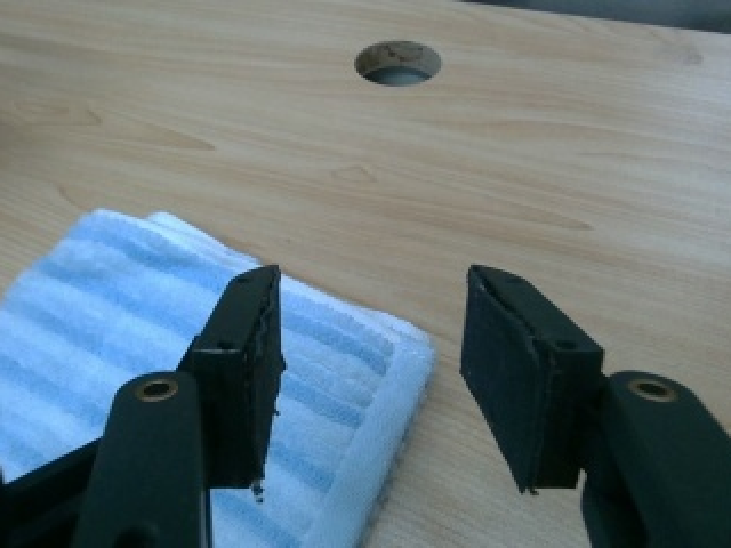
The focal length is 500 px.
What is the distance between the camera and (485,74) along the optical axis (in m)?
0.28

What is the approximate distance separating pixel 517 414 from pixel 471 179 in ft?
0.53

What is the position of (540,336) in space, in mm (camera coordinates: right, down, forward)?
(26, 9, 76)

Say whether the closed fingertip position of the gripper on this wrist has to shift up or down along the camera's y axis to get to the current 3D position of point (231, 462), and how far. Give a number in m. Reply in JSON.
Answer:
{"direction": "down", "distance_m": 0.022}

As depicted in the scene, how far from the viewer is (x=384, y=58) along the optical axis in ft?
0.95

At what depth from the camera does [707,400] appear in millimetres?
163

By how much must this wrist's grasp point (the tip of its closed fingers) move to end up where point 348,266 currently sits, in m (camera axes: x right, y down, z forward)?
(-0.008, -0.010, 0.083)

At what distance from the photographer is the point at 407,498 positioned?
0.472 feet

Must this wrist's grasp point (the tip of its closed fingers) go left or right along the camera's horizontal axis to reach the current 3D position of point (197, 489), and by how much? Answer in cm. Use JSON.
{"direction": "left", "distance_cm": 1.9}

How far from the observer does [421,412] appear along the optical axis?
0.16 metres

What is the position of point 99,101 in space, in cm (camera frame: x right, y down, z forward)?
(-15.0, -9.7, 26.9)

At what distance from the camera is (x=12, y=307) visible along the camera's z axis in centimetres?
16.3

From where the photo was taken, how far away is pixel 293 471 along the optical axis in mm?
134

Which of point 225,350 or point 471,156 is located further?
point 471,156

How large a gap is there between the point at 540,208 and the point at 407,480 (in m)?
0.13

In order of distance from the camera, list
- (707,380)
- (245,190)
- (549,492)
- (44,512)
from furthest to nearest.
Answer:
(245,190)
(707,380)
(549,492)
(44,512)

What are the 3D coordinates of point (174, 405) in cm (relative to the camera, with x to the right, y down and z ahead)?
(-2.5, 1.7, 6.4)

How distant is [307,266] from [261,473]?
0.12 m

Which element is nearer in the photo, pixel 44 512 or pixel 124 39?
pixel 44 512

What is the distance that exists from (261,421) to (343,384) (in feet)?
0.22

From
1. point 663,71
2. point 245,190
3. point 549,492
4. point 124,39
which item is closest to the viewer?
point 549,492

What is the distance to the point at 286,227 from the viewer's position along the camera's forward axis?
209 millimetres

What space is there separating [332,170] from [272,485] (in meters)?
0.14

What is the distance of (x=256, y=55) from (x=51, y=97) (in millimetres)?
121

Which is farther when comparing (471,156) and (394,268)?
(471,156)

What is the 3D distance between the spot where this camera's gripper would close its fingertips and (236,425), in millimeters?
48

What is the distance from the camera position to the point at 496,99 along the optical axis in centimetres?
26.3
